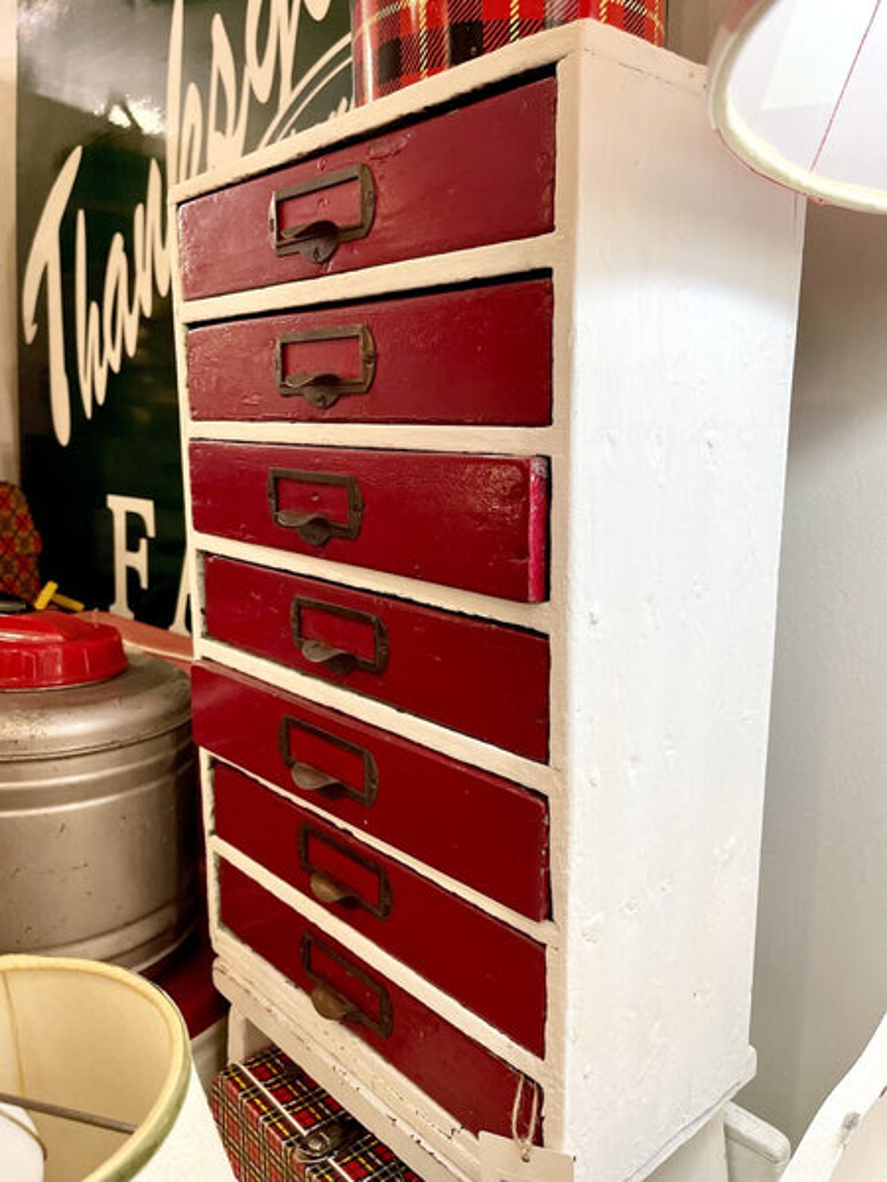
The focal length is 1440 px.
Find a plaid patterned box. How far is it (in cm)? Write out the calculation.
Position in the image: (292, 1127)
Opposite edges: (211, 1088), (420, 1181)
Size in pixels = √((420 − 211)² + (1181 − 1088)²) = 229 px
Physical size ≈ 15.1 cm
Depth = focal length × physical size ÷ size in pixels = 1440 × 15.1 ÷ 229 = 95.0 cm
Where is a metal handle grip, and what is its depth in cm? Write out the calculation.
Position in the image: (322, 227)
Opposite edges: (272, 245), (373, 184)
Size in pixels = √((373 − 272)² + (245 − 184)²) = 118 px
Physical size ≈ 6.6 cm
Depth = focal length × physical size ÷ size in pixels = 1440 × 6.6 ÷ 118 = 80.5 cm
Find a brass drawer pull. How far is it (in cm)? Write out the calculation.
Position in the image: (336, 997)
Opposite edges: (300, 944), (389, 1035)
Size in pixels = √((389 − 300)² + (1035 − 944)²) = 127 px
Physical size ≈ 7.8 cm
Depth = focal length × physical size ÷ size in pixels = 1440 × 7.8 ÷ 127 = 88.4 cm
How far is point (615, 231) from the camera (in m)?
0.71
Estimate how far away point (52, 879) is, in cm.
104.2
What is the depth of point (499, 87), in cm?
71.4
